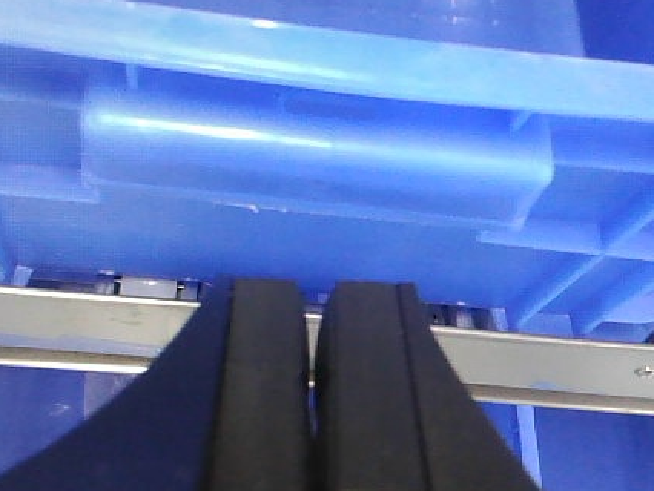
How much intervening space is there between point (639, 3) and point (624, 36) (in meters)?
0.017

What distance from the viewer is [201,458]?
0.079 meters

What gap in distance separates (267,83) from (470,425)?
11.6cm

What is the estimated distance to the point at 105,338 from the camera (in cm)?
32.3

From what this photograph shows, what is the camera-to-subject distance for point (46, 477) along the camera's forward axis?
0.074 m

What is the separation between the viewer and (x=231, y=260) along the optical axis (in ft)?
0.932

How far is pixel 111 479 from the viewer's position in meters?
0.075

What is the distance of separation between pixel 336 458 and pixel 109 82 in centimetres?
12.4

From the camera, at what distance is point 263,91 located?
184 millimetres

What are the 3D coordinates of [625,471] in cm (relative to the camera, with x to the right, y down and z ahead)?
(31.9, 24.0, 86.3)

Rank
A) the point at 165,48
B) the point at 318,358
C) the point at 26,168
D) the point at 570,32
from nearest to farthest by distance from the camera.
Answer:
the point at 318,358 → the point at 165,48 → the point at 26,168 → the point at 570,32

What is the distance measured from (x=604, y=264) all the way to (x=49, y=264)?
0.205 meters

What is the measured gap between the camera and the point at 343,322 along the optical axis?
10.9 cm

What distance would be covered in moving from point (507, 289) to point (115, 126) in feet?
0.576

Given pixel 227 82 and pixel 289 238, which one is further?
pixel 289 238

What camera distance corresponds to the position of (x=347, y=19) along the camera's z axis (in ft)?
1.240

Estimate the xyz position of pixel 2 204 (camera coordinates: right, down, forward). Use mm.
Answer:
(-107, -13, 247)

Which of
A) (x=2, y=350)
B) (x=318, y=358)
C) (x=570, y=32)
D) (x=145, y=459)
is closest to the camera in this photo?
(x=145, y=459)

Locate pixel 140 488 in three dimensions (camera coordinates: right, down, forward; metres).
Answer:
(-0.018, 0.023, 0.074)

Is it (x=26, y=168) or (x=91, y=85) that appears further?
(x=26, y=168)

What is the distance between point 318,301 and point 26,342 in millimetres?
129

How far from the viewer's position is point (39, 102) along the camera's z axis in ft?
0.615

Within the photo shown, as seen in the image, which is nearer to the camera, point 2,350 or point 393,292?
point 393,292
